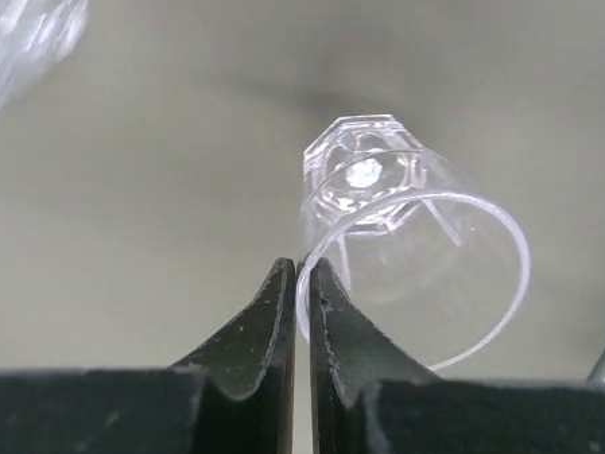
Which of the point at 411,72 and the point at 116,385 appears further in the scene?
the point at 411,72

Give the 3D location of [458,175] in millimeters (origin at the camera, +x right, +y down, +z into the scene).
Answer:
(65, -21, 216)

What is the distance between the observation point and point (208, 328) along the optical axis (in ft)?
0.981

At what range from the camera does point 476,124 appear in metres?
0.205

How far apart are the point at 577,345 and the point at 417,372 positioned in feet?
0.712

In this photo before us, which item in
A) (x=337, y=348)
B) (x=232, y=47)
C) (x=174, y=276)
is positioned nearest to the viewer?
(x=337, y=348)

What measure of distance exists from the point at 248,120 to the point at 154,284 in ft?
0.378

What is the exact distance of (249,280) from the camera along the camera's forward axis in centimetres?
27.3

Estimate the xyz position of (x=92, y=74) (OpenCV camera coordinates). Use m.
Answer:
(-0.091, -0.066, 0.226)

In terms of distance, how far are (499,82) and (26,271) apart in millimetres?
267

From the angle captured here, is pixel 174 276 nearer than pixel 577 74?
No

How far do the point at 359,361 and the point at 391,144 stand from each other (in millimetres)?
144

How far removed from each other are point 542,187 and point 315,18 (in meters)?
0.114

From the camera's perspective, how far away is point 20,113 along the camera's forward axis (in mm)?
246

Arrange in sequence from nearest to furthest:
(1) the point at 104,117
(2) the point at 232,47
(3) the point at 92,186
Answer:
(2) the point at 232,47 < (1) the point at 104,117 < (3) the point at 92,186

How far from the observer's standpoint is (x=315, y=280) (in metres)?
0.123

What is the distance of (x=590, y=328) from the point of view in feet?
0.811

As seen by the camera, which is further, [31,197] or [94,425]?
[31,197]

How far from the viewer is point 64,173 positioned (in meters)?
0.259

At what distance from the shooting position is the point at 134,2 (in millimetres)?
205

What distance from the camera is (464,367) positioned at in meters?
0.275

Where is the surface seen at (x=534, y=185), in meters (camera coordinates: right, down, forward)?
(0.096, -0.017, 0.214)

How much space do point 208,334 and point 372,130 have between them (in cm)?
15.7
